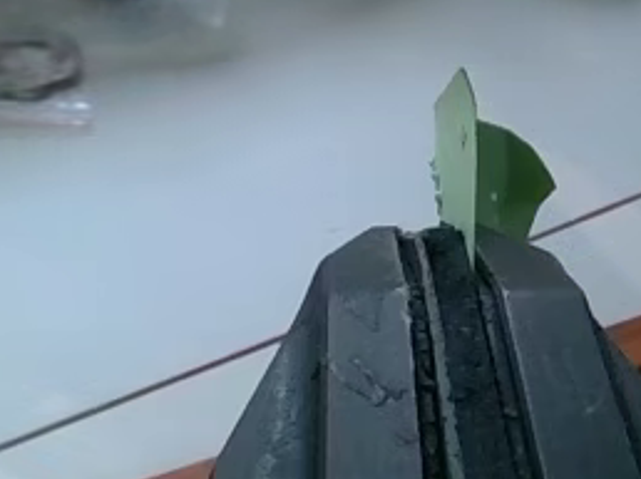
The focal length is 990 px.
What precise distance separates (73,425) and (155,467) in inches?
0.95

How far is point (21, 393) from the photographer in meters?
0.26

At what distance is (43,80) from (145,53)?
0.04 meters

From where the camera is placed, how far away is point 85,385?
0.854ft

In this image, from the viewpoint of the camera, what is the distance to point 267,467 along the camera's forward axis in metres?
0.07

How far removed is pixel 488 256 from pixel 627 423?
0.068ft

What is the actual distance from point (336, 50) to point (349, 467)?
0.35 metres

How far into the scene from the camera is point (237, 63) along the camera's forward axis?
1.238 ft

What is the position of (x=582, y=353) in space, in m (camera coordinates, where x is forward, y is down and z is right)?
(0.073, 0.008, 0.019)

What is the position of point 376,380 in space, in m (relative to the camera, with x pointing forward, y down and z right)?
(0.070, 0.010, 0.004)

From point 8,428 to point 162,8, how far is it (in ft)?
0.60

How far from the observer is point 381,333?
75 millimetres

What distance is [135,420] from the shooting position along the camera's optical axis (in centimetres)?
25.5

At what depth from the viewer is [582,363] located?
7.2 cm

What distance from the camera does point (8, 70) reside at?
0.35m

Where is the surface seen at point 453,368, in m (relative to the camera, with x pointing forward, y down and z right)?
(0.073, 0.010, 0.010)

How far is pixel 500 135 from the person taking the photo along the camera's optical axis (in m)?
0.11
